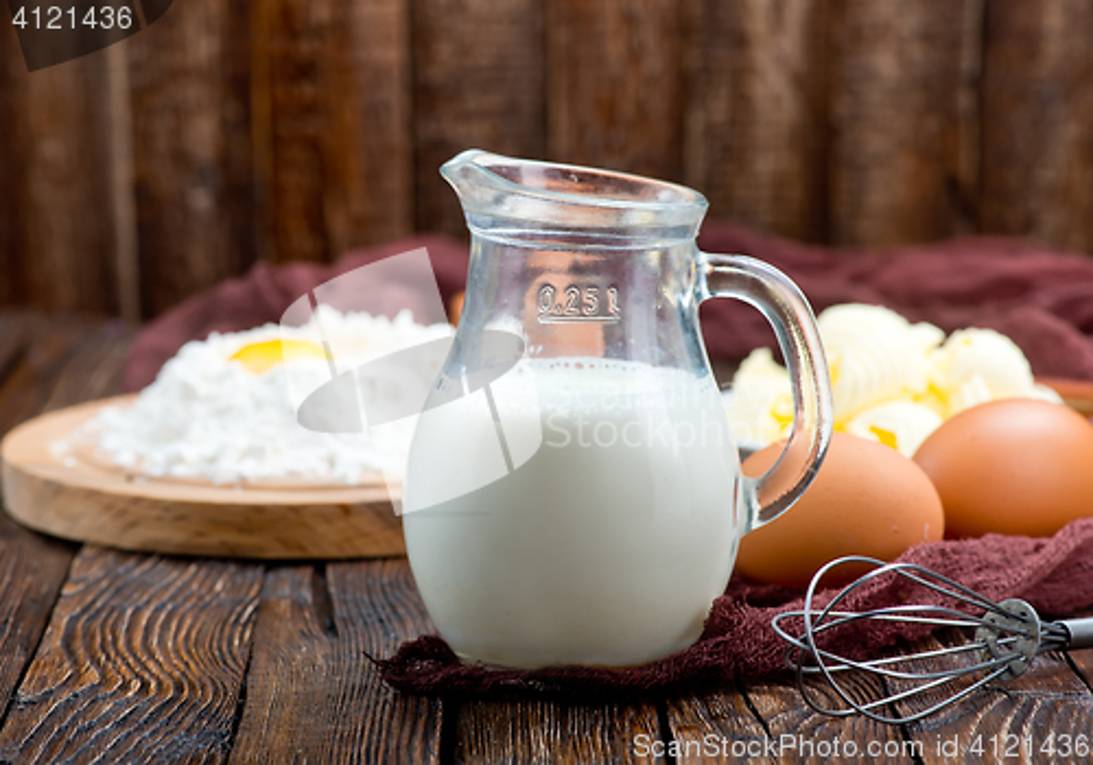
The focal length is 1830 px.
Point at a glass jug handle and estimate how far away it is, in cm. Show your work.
Location: (801, 377)
Edge pixels: (759, 261), (796, 499)
Size in pixels = √((796 − 759)² + (499 − 261)²) = 241 px
True size ≈ 5.7 cm
Distance from the camera = focal length × true size / size in pixels = 1830 × 5.7 / 241 = 43.3 cm
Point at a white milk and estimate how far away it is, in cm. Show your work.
Location: (573, 514)
Edge pixels: (416, 575), (735, 453)
Size in pixels = √((735 − 416)² + (575 − 453)²) = 342 px
True size ≈ 7.7 cm
Distance from the camera = focal length × true size / size in pixels = 1830 × 7.7 / 342 = 41.2 cm
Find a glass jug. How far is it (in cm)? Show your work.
Location: (591, 422)
Edge pixels: (565, 663), (617, 173)
Size in pixels = √((617 − 565)² + (663 − 173)²) = 493 px
True size ≈ 11.2 cm
Distance from the camera = focal length × true size / size in pixels = 1830 × 11.2 / 493 = 41.6 cm
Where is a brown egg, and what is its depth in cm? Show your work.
Location: (842, 514)
Edge pixels: (737, 556), (927, 481)
Size in pixels = √((927 − 737)² + (556 − 481)²) = 204 px
True size ≈ 5.2 cm
Distance from the camera = focal length × true size / size in pixels = 1830 × 5.2 / 204 = 46.6 cm
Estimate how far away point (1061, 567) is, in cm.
47.8
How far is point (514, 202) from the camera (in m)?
0.410
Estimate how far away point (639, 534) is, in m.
0.407
